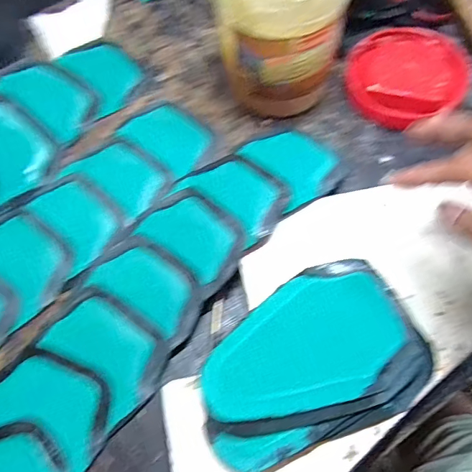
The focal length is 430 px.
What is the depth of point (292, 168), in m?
0.396
